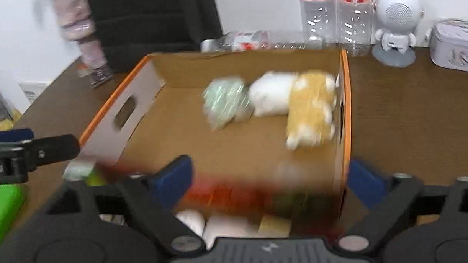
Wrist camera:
- A list of the two items meant to run from left to right was accidentally written right to left. Which item heads that mistaken list, the plush toy @ (309, 111) or the pale green packet @ (227, 102)?
= the plush toy
- If this photo were rotated 90 degrees clockwise, would the pale green packet @ (227, 102) be below or above the plush toy @ (309, 111)?
= above
